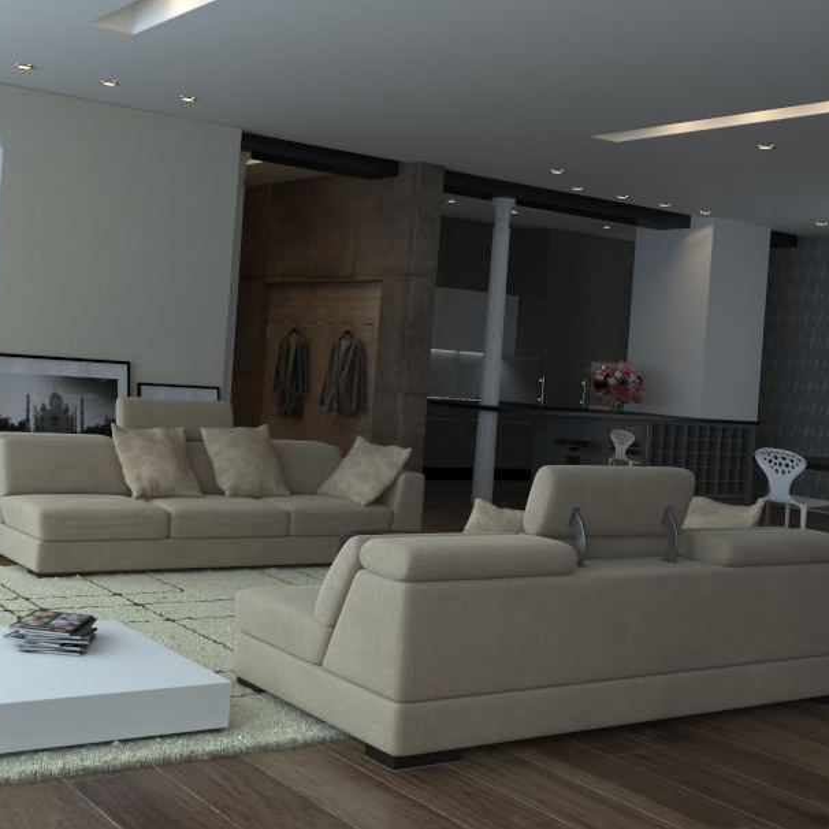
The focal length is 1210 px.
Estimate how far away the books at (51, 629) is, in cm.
432.5
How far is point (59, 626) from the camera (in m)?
4.32
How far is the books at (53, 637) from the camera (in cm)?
432.3
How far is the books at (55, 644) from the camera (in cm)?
432.3
